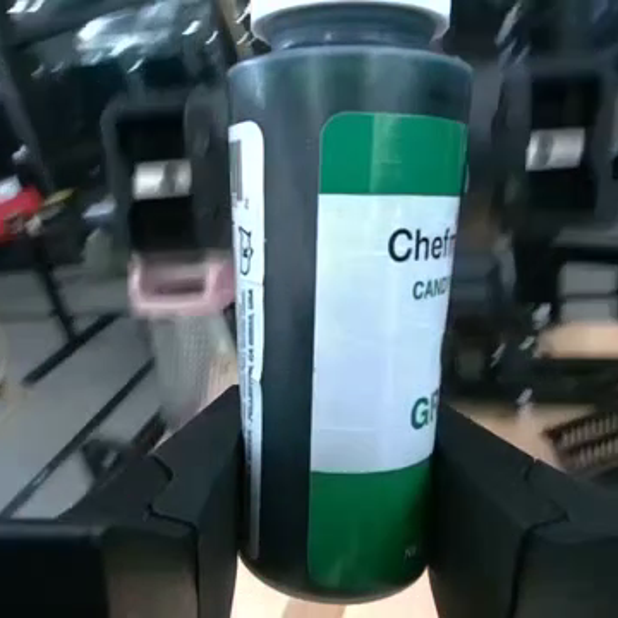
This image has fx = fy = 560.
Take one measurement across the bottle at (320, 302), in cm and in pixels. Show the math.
Actual span ≈ 3.0 cm
Edges: (237, 302), (448, 302)
Span in pixels = 448 - 237 = 211 px
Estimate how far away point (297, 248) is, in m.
0.071
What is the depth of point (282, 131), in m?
0.068
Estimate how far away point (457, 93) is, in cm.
7.0
